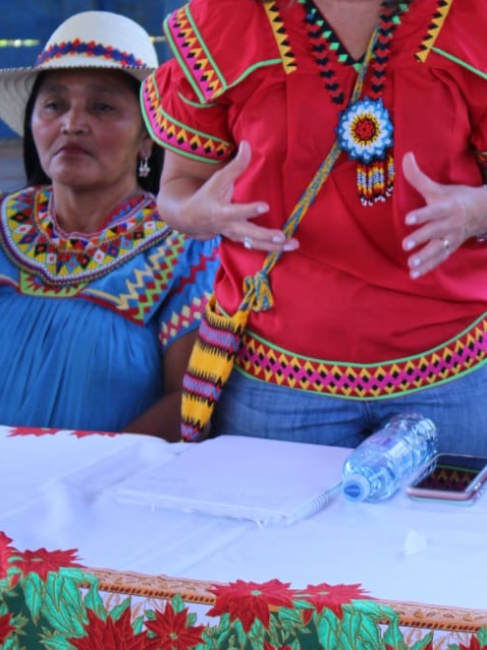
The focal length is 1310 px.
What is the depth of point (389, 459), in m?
1.877
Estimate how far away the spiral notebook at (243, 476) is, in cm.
187.8
